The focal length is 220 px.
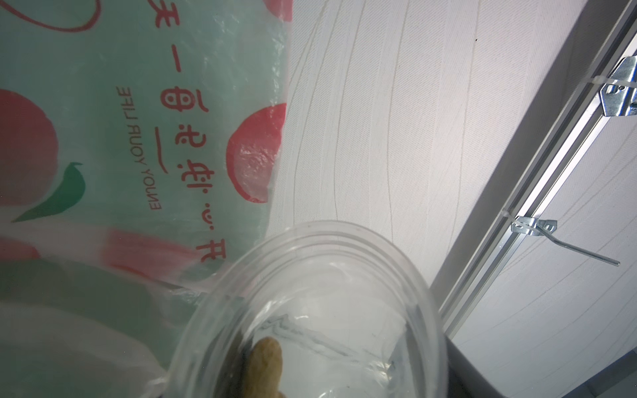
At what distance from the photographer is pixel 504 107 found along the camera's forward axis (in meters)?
0.321

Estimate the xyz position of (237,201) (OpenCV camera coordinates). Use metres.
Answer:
(-0.056, 0.004, 0.139)

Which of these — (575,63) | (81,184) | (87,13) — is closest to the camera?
(87,13)

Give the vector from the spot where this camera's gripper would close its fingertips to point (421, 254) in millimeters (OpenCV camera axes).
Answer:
(187, 62, 348)

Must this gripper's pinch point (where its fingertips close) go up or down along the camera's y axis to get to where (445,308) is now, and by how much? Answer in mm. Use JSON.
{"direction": "down", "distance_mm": 154}

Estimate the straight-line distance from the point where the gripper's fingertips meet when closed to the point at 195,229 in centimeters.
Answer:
9.8

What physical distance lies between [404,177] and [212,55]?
34.3 centimetres

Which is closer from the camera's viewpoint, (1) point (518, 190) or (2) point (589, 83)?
(2) point (589, 83)

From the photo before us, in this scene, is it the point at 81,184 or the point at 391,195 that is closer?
the point at 81,184

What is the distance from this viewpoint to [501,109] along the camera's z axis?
1.059 ft

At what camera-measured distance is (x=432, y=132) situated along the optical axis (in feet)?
1.163

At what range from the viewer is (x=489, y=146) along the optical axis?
1.130 ft

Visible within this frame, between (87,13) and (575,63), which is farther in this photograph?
(575,63)

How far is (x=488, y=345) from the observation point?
48.3cm

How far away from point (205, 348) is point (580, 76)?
1.503 ft

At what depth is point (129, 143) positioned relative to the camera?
12.0 cm

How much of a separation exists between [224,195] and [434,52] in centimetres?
33.5

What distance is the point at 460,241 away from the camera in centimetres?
41.3

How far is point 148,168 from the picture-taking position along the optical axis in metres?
0.125

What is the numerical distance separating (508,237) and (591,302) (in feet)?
0.786

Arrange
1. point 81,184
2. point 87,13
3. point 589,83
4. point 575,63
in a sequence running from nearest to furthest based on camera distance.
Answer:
1. point 87,13
2. point 81,184
3. point 589,83
4. point 575,63

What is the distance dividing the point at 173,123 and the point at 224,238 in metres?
0.069

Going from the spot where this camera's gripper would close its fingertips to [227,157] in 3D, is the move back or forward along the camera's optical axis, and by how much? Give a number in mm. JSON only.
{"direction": "forward", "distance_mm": 34}

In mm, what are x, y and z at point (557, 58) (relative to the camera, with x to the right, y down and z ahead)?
(299, -164, 288)

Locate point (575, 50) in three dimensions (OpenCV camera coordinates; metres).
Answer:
(0.314, -0.168, 0.280)

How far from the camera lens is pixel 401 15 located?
0.306 meters

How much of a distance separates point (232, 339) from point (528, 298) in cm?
54.8
